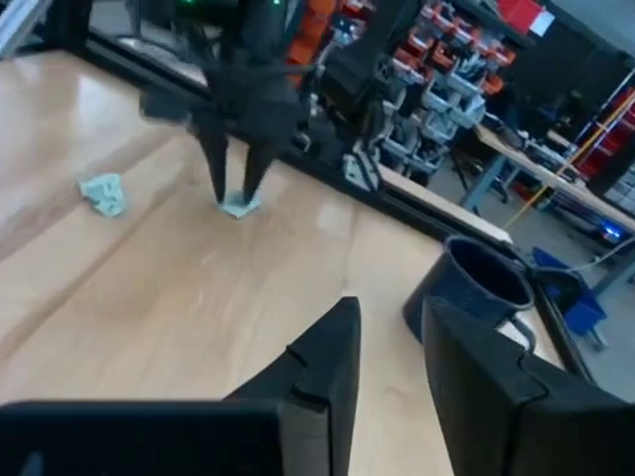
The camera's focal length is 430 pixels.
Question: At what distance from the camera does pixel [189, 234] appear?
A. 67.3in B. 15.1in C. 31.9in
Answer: B

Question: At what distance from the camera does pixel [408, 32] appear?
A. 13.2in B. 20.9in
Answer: B

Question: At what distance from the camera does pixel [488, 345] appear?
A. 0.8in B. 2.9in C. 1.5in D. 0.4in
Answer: B

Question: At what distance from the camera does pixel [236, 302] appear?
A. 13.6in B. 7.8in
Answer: A

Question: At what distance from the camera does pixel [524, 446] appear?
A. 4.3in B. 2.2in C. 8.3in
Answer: B

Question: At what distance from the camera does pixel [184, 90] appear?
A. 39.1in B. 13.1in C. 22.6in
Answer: C

